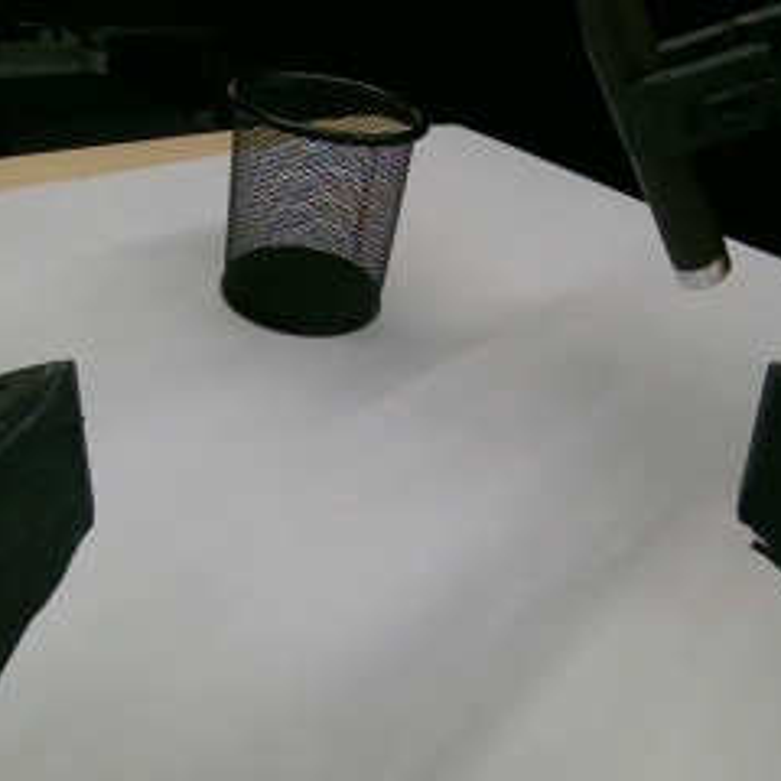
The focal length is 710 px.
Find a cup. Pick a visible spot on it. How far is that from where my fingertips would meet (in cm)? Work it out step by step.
Where the fingertips would meet: at (433, 403), depth ≈ 11.2 cm
Cup: at (327, 131), depth ≈ 28.1 cm
Ahead = object depth − fingertip depth = 28.1 − 11.2 = 16.9 cm
Right of the fingertips ≈ -2.7 cm
Down from the fingertips ≈ -10.5 cm
Total distance = √(ahead² + right² + down²) = √(16.9² + (-2.7)² + (-10.5)²) = 20.1 cm
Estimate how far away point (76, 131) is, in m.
1.094
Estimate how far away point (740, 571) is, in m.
0.266
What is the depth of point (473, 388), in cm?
33.1
